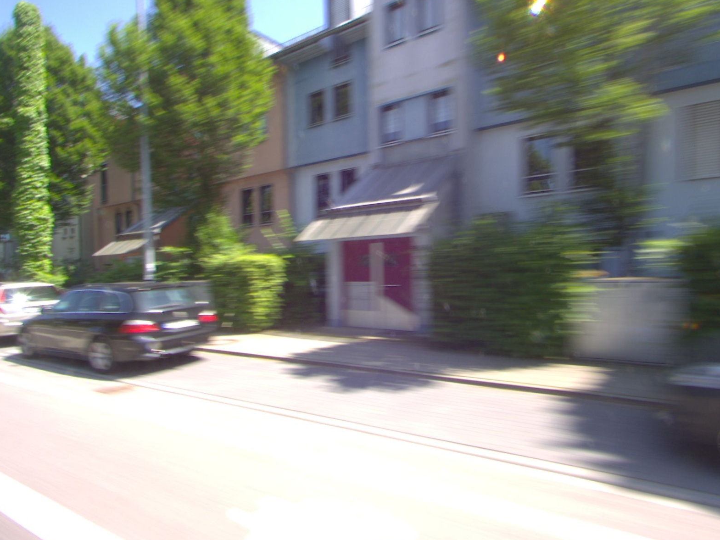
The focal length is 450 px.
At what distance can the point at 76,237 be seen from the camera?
28.3 m

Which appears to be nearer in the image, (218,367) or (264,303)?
(218,367)

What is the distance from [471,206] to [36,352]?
1036cm

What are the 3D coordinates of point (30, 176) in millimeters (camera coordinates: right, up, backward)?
(-12933, 3524, -18364)

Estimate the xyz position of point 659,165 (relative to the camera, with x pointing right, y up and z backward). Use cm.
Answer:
(662, 221, -972)

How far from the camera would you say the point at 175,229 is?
706 inches

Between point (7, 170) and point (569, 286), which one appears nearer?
point (569, 286)

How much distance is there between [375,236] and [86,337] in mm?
6187

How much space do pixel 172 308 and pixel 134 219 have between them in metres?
18.6

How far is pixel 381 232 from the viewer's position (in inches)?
386

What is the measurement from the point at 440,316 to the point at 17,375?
7.48 m

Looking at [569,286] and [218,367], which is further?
[218,367]

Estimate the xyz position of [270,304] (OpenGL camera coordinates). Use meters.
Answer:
(-2.26, -0.85, -11.52)

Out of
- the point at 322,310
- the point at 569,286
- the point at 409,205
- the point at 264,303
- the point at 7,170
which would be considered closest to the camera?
the point at 569,286

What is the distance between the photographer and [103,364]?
786 centimetres

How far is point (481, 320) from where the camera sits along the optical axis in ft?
25.6

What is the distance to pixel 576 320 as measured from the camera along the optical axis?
22.6 ft

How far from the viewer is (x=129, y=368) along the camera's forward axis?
8.29 m

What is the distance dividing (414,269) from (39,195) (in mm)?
16361

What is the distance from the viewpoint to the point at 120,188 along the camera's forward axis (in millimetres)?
24789

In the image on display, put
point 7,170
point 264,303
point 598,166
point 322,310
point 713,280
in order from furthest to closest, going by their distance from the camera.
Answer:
1. point 7,170
2. point 322,310
3. point 264,303
4. point 598,166
5. point 713,280

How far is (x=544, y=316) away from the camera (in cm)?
706

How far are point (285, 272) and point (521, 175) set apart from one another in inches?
269
